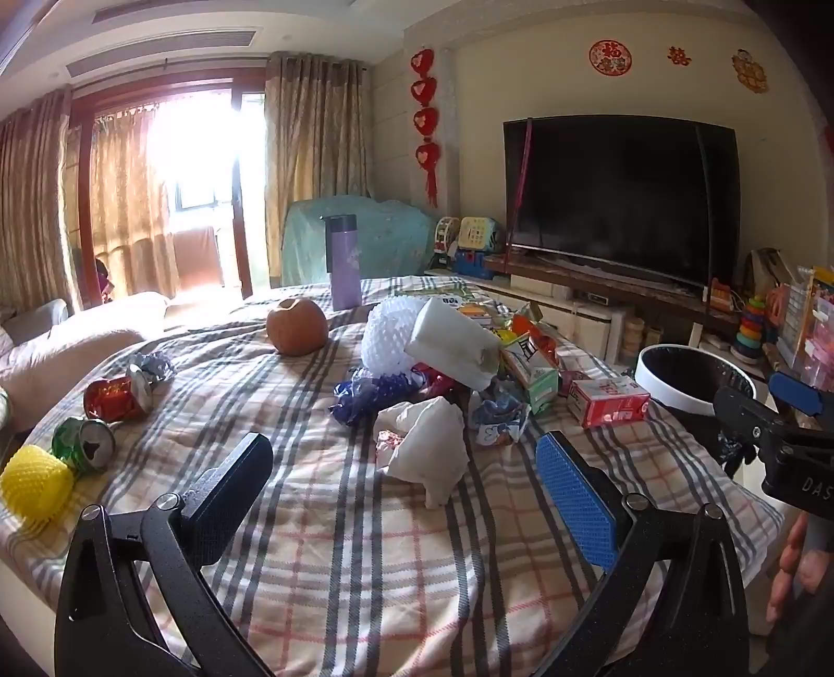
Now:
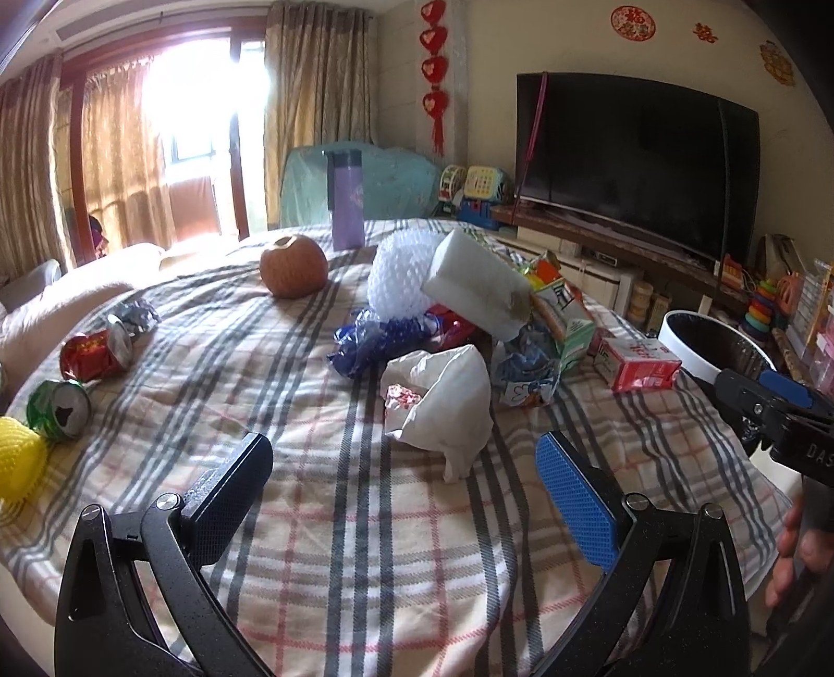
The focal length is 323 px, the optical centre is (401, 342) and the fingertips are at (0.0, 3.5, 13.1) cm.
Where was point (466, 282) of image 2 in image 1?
[441, 344]
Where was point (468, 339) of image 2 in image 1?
[450, 389]
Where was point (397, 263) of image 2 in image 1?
[385, 328]
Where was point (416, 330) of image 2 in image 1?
[404, 385]
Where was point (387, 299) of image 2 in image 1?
[377, 359]
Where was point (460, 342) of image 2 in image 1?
[440, 393]
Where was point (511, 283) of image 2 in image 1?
[480, 342]
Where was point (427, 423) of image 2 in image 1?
[407, 460]
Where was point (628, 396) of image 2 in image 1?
[598, 430]
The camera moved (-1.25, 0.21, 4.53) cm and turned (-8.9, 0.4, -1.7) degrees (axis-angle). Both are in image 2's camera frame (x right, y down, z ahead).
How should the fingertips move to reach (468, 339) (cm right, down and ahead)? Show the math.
In image 1: (450, 389)
Lens distortion: small
With the camera's turn undone = (450, 389) rotated by (8.9, -0.4, 1.7) degrees = (447, 340)
Parallax in x = 447 - 468 = -21 px
Pixels from centre = 447 - 401 = 46 px
Depth = (focal length * move right - pixels from centre * move ahead) / parallax = (323 * (-1.25) - 46 * 4.53) / (-21) = (-403.75 - 208.38) / (-21) = -612.13 / (-21) = 29.1 cm
Right of the camera = (x - centre x) * depth / focal length = (468 - 401) * 29.1 / 323 = 6.0 cm
Down from the camera = (y - centre y) * depth / focal length = (339 - 342) * 29.1 / 323 = -0.3 cm
Offset = (right, down, depth) - fingertips = (6.0, -0.3, 29.1) - (0.0, 3.5, 13.1) = (6.0, -3.8, 16.0) cm
Would closing now pinch that exact spot? no
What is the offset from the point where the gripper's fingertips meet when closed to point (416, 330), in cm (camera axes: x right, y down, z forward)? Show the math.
In image 1: (404, 385)
Lens distortion: small
With the camera's turn undone = (404, 385) rotated by (8.9, -0.4, 1.7) degrees = (401, 335)
Parallax in x = 401 - 416 = -15 px
Pixels from centre = 401 - 401 = 0 px
Depth = (focal length * move right - pixels from centre * move ahead) / parallax = (323 * (-1.25) - 0 * 4.53) / (-15) = (-403.75 - 0) / (-15) = -403.75 / (-15) = 26.9 cm
Right of the camera = (x - centre x) * depth / focal length = (416 - 401) * 26.9 / 323 = 1.2 cm
Down from the camera = (y - centre y) * depth / focal length = (330 - 342) * 26.9 / 323 = -1.0 cm
Offset = (right, down, depth) - fingertips = (1.2, -1.0, 26.9) - (0.0, 3.5, 13.1) = (1.2, -4.5, 13.8) cm
Would closing now pinch that exact spot? no
